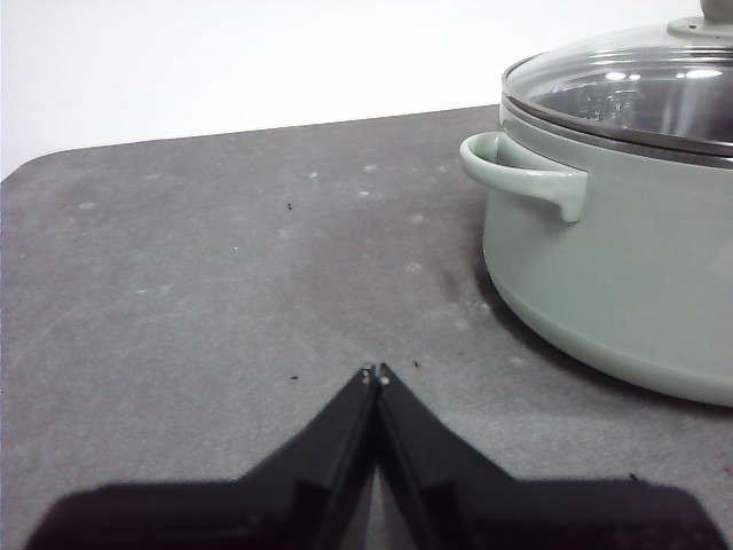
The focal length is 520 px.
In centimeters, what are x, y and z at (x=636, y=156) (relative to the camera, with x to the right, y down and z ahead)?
(10.6, -4.8, 21.2)

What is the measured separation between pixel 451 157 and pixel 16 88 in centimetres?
56.3

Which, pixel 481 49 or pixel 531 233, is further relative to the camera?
pixel 481 49

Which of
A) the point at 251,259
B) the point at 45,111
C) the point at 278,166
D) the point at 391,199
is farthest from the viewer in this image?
the point at 45,111

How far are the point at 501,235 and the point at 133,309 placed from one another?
25.9 cm

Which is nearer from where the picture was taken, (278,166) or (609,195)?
(609,195)

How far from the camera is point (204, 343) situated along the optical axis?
334 millimetres

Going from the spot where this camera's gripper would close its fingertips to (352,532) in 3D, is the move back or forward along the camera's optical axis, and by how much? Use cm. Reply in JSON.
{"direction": "back", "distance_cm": 3.7}

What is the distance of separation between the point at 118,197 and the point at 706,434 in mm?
551

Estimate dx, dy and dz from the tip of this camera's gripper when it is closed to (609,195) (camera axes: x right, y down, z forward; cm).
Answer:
(10.0, -6.1, 9.1)

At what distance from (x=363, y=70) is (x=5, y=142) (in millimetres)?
493

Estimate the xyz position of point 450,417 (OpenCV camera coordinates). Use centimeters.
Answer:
(3.9, 7.4, 27.1)

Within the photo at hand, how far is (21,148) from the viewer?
702 mm

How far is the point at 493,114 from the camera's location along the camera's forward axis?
728 mm

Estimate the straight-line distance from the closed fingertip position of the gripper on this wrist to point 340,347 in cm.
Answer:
19.2

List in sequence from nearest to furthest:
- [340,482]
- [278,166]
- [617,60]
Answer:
[340,482] < [617,60] < [278,166]

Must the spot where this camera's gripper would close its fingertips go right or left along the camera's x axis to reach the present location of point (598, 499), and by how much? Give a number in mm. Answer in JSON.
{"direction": "right", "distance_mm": 23}

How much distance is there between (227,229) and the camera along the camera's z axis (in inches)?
18.60

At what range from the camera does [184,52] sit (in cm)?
68.3

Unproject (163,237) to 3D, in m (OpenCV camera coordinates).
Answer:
(-0.189, -0.034, 0.466)

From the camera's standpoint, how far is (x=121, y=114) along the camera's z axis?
70.8 cm

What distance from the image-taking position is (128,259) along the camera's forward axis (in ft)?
1.428

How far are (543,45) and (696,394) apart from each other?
64.2 cm

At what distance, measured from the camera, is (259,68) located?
70.8 centimetres

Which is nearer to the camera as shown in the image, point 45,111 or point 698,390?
point 698,390

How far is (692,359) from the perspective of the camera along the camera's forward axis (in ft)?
0.762

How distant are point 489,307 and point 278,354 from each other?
5.60 inches
